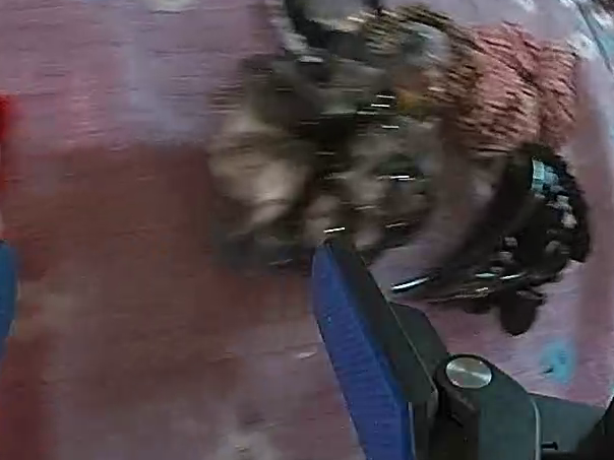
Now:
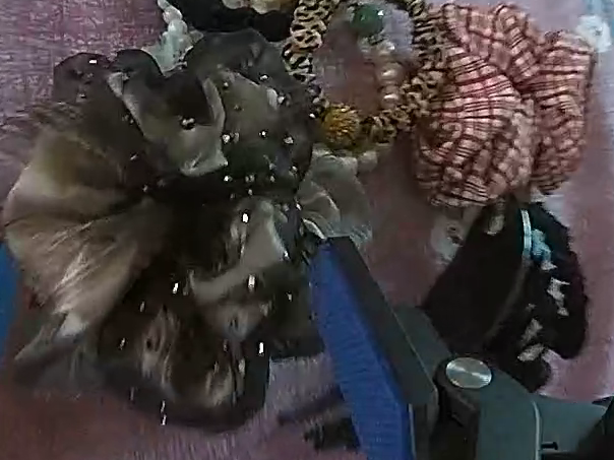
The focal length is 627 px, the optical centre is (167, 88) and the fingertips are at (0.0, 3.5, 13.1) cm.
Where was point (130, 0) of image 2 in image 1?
[269, 29]
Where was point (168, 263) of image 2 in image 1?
[321, 182]
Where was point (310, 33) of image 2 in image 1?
[383, 45]
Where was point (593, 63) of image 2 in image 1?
[580, 62]
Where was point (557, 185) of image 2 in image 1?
[559, 145]
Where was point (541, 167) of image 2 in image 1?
[545, 130]
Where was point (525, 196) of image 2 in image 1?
[535, 148]
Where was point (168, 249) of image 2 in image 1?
[321, 171]
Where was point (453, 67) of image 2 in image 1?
[476, 64]
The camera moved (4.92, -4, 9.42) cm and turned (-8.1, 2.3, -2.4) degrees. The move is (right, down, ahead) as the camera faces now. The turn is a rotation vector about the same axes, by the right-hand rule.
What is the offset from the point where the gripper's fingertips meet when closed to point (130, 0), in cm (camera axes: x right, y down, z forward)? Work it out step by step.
Match in image 1: (269, 29)
Lens distortion: small
Corrected for the turn = (269, 29) rotated by (8.1, -2.3, 2.4) degrees = (250, -58)
Shift in x = 250 - 130 = 120 px
Pixels from centre = 250 - 167 = 83 px
Depth = (focal length * move right - pixels from centre * move ahead) / shift = (627 * 4.92 - 83 * 9.42) / 120 = (3084.84 - 781.86) / 120 = 2302.98 / 120 = 19.2 cm
Right of the camera = (x - centre x) * depth / focal length = (130 - 167) * 19.2 / 627 = -1.1 cm
Down from the camera = (y - centre y) * depth / focal length = (0 - 88) * 19.2 / 627 = -2.7 cm
From the fingertips = (right, down, depth) - fingertips = (-1.1, -2.7, 19.2) - (0.0, 3.5, 13.1) = (-1.1, -6.2, 6.1) cm
Would closing now pinch that exact spot? no
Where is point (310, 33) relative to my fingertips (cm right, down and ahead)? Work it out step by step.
Match in image 1: (383, 45)
Lens distortion: small
Corrected for the turn = (383, 45) rotated by (8.1, -2.3, 2.4) degrees = (362, -36)
Shift in y = -36 - 33 = -69 px
Pixels from centre = -36 - 88 = -124 px
Depth = (focal length * move down - pixels from centre * move ahead) / shift = (627 * (-4) - (-124) * 9.42) / (-69) = (-2508 - (-1168.08)) / (-69) = -1339.92 / (-69) = 19.4 cm
Right of the camera = (x - centre x) * depth / focal length = (310 - 167) * 19.4 / 627 = 4.4 cm
Down from the camera = (y - centre y) * depth / focal length = (33 - 88) * 19.4 / 627 = -1.7 cm
From the fingertips = (right, down, depth) - fingertips = (4.4, -1.7, 19.4) - (0.0, 3.5, 13.1) = (4.4, -5.2, 6.3) cm
Would closing now pinch that exact spot? no
